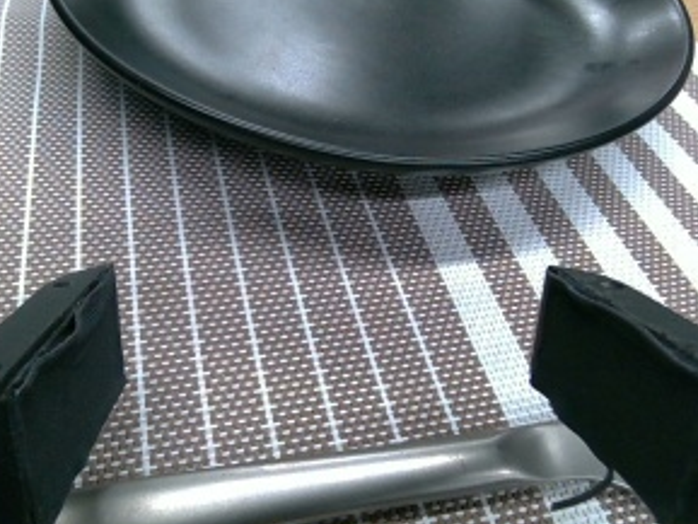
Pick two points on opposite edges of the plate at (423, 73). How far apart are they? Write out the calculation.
Physical size ~ 15.6 cm
Opposite edges: (117, 74), (687, 74)
Size in pixels = 687 - 117 = 570 px
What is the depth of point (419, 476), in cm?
10.0
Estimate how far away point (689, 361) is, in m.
0.063
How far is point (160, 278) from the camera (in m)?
0.127
